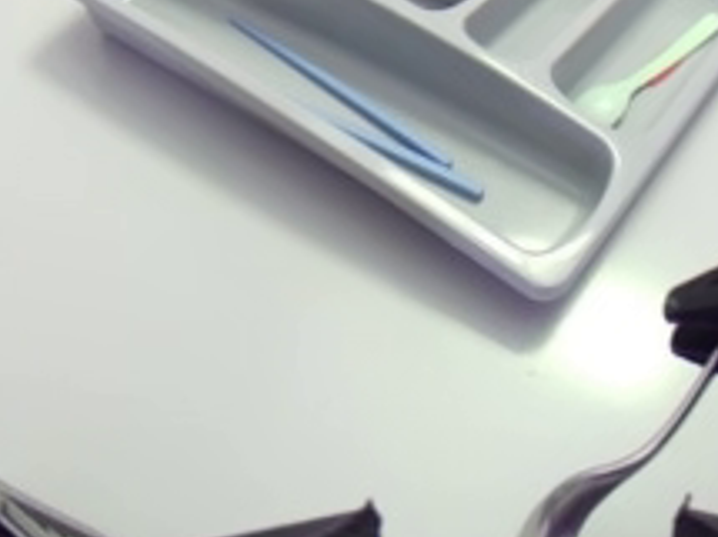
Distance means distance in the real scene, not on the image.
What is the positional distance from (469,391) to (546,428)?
0.119 ft

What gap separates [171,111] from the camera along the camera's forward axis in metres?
0.413

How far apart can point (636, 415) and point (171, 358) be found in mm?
208

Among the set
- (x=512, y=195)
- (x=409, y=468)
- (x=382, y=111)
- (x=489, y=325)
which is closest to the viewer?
(x=409, y=468)

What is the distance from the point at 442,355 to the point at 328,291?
0.061 metres

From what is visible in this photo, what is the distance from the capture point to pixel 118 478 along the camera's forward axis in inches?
12.31

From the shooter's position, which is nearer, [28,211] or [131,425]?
[131,425]

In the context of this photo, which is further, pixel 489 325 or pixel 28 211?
pixel 28 211

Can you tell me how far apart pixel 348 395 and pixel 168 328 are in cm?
9.2

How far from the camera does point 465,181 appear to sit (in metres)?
0.362

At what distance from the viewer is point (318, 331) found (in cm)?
33.7

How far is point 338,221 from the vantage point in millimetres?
365

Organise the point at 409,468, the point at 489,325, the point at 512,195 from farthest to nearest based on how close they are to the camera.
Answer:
the point at 512,195
the point at 489,325
the point at 409,468

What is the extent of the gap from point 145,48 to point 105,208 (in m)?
0.102

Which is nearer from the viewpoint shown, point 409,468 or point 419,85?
point 409,468

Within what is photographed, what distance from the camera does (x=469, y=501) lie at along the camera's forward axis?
29.3cm

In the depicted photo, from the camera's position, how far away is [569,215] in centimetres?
35.3

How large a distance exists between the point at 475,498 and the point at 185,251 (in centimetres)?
18.1

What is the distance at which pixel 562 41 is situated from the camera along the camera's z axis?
359 mm

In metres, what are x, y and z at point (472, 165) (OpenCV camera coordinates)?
(0.056, -0.052, 0.372)

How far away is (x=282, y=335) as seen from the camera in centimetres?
33.8

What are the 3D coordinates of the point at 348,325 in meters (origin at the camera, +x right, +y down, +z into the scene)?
(-0.005, 0.025, 0.337)

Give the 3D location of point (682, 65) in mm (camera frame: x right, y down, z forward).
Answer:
(181, -121, 395)
